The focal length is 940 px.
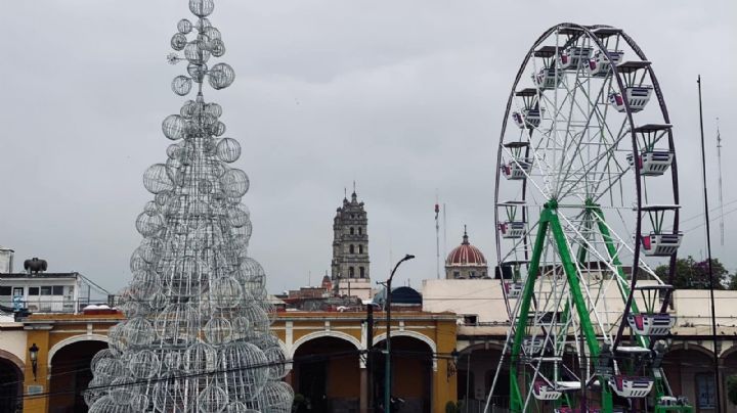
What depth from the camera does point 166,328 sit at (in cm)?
3172

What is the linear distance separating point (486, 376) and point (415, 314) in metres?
8.45

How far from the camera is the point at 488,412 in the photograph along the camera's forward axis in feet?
143

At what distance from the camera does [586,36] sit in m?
34.8

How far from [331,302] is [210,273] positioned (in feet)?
155

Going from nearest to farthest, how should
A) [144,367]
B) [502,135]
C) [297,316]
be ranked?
[144,367]
[502,135]
[297,316]

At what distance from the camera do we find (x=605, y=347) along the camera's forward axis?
3130cm

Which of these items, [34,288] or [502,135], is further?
[34,288]

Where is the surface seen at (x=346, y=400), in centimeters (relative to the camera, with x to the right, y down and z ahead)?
(-124, 1097, 5312)

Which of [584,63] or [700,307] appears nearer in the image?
[584,63]

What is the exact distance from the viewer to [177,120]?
3306 cm

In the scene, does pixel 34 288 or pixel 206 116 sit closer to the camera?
pixel 206 116

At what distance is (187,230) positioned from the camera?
32.3 meters

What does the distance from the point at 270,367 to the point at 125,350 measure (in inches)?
212

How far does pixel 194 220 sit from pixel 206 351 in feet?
15.6

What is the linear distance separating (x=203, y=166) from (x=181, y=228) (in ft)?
7.56

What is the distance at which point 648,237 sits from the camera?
30938mm

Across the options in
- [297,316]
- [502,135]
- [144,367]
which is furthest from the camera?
[297,316]

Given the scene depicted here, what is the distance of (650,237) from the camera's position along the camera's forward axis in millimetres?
30891

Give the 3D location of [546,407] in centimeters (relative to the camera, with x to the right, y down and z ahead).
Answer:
(960, 1087, 5078)

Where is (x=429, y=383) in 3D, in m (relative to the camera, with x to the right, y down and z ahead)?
(3.46, 10.09, 53.38)

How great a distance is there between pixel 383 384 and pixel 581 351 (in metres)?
22.9

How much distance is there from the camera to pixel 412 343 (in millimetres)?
53938
